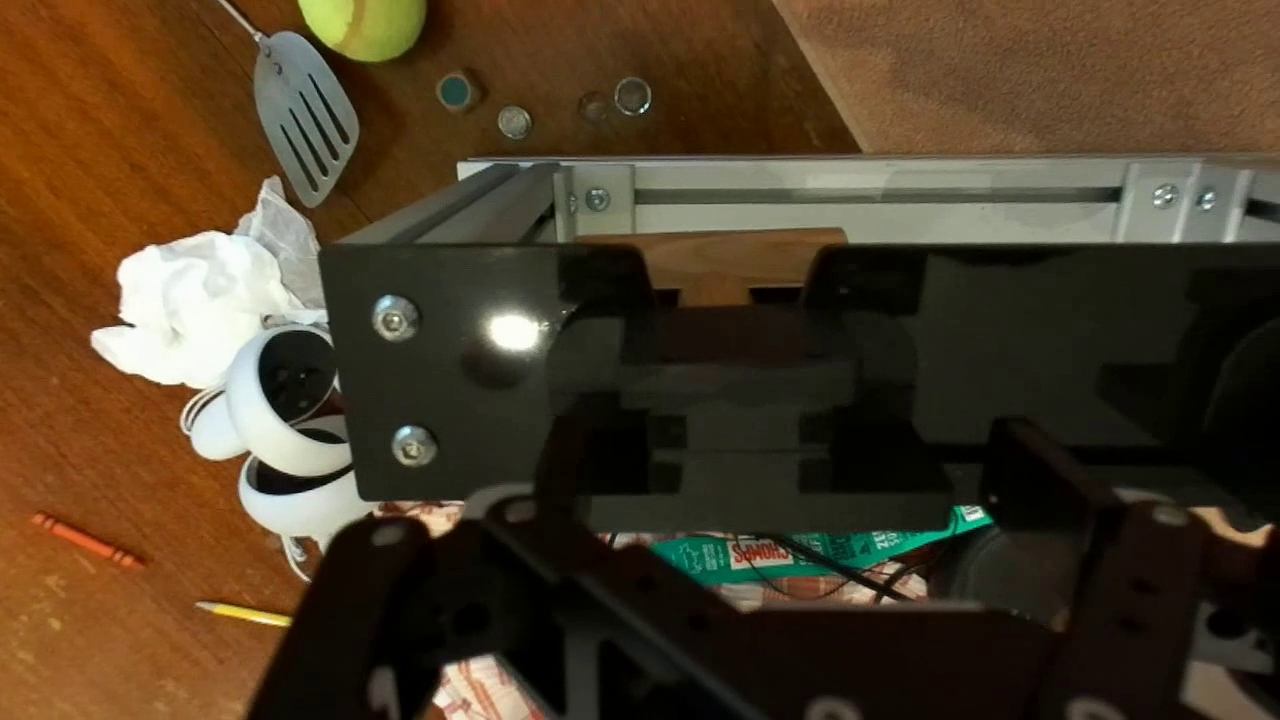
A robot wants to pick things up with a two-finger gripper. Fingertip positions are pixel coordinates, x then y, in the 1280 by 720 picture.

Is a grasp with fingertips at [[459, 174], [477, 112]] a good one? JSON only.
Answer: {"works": false, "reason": "finger_hits_object"}

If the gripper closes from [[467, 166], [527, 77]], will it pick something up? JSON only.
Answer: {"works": false, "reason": "misses"}

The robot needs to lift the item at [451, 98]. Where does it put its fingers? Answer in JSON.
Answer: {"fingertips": [[459, 53], [464, 130]]}

